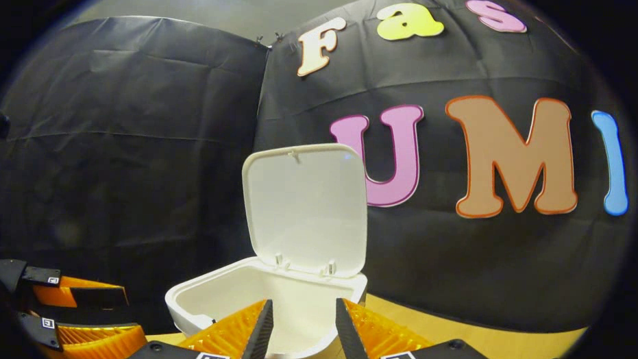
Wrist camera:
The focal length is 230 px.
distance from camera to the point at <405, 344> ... 2.7 inches
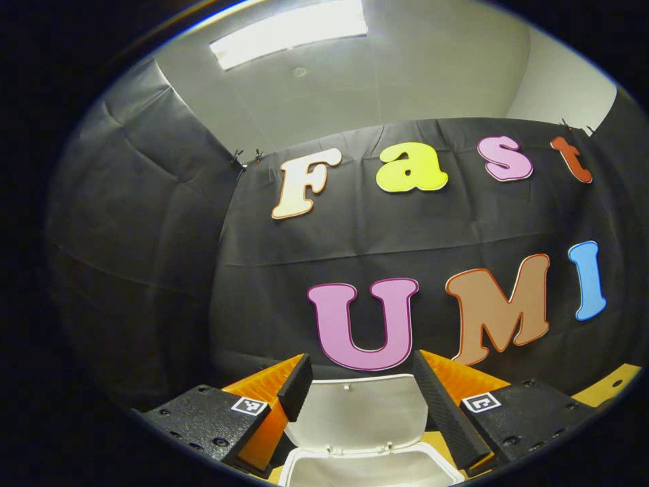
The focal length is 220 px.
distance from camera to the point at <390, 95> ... 53.1 inches
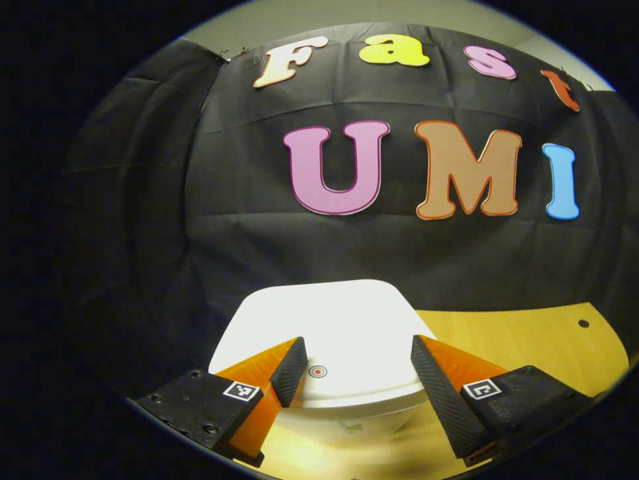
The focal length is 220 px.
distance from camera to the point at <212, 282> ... 31.1 inches
